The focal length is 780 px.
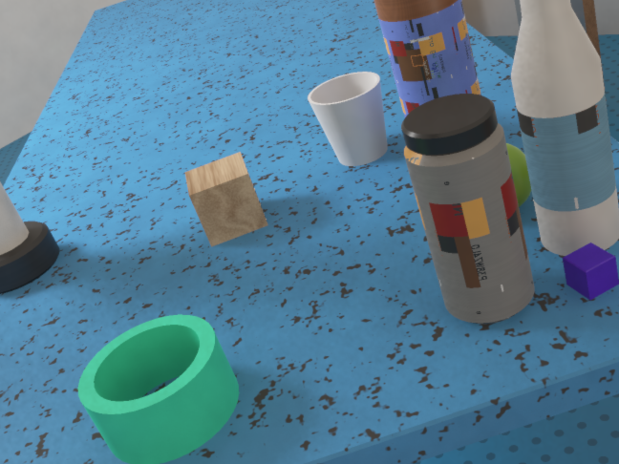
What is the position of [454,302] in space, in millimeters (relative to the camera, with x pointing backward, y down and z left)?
(-537, 48, -100)

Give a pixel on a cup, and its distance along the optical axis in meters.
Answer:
(352, 116), 0.774 meters

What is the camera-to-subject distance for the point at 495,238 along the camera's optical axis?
0.498 metres

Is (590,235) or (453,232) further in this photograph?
(590,235)

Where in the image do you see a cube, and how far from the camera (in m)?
[224, 199], 0.739 m

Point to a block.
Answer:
(590, 270)

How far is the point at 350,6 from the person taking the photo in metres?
1.348

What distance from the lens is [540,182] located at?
0.555 m

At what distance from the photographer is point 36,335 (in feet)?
2.349

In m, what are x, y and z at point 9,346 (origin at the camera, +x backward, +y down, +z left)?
(-0.715, 0.102, 0.268)

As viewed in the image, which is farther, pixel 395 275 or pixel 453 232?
pixel 395 275

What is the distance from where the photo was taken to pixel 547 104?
513 mm

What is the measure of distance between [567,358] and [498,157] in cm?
13.5

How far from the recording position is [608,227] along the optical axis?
1.844ft

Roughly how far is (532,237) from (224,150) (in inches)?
18.00

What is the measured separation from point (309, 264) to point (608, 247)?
0.808 feet

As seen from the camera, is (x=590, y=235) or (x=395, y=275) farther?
(x=395, y=275)

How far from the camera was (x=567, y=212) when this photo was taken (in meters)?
0.554

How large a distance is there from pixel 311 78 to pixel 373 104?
0.326 m

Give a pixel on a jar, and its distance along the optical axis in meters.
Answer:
(469,206), 0.485 meters

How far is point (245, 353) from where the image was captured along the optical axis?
1.957ft
